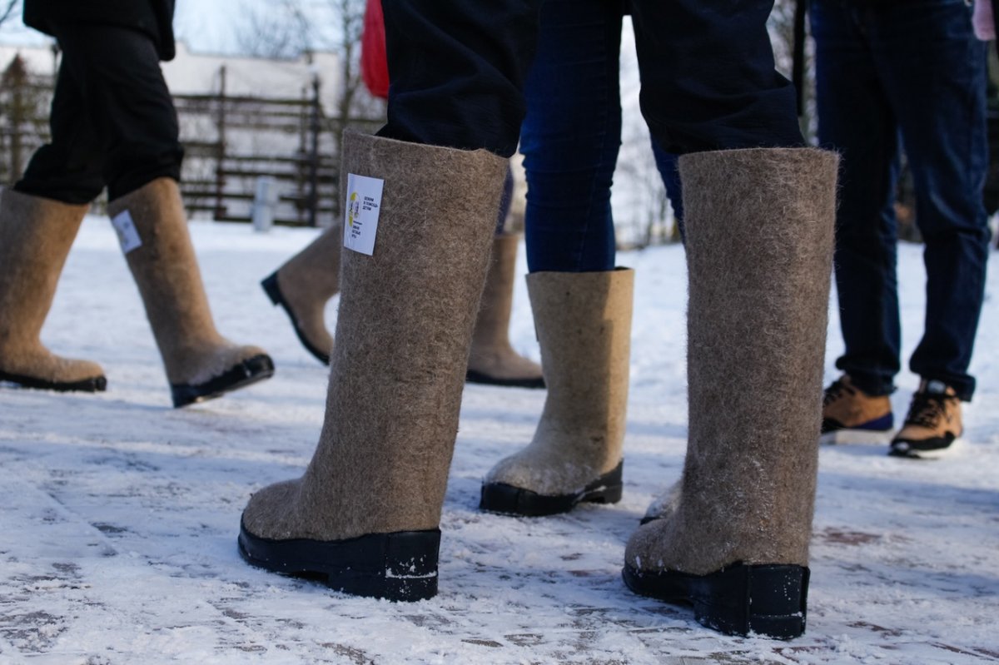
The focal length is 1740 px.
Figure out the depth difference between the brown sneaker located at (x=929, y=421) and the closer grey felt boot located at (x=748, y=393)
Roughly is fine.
approximately 3 feet

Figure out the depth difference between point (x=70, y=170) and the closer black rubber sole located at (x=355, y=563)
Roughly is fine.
approximately 3 feet

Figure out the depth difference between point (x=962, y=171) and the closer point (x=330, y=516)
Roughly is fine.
approximately 3 feet

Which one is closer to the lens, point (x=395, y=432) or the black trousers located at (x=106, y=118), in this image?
point (x=395, y=432)

